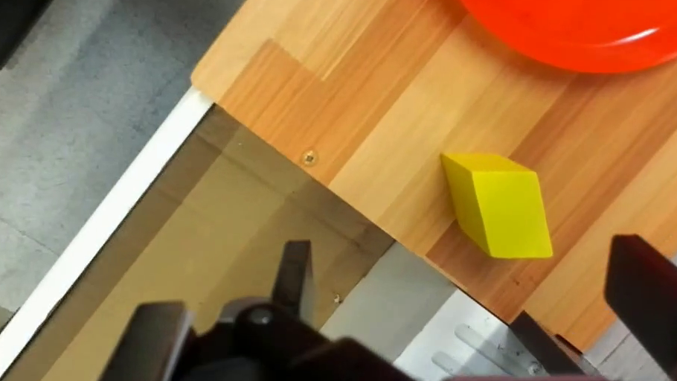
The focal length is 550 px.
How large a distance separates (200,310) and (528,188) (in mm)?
239

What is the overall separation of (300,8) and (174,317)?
172mm

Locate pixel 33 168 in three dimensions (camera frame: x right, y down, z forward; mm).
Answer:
(-439, -31, 815)

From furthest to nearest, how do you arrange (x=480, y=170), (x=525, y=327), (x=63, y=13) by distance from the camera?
(x=63, y=13) > (x=525, y=327) > (x=480, y=170)

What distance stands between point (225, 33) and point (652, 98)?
0.679ft

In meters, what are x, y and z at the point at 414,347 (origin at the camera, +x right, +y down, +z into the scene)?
(0.041, 0.085, 0.292)

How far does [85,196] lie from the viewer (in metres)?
0.83

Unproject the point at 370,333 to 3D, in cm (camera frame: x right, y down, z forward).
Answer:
(2.0, 8.6, 32.7)

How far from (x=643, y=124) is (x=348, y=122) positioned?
0.485ft

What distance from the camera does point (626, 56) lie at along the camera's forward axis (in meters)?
0.25

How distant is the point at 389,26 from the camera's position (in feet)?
0.81

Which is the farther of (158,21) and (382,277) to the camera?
(158,21)

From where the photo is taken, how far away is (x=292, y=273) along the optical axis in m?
0.13

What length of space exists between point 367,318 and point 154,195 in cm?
15.2

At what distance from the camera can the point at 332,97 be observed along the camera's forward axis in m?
0.25

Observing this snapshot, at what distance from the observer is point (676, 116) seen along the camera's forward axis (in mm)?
266

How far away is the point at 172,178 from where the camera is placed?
0.34 metres

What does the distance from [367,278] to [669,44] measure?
0.737 feet

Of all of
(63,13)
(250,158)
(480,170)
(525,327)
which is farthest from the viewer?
(63,13)

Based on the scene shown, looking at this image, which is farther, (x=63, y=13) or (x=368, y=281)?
(x=63, y=13)

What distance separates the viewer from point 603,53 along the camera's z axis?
251mm

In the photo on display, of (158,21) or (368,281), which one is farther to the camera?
(158,21)

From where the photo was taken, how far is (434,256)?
0.28 metres
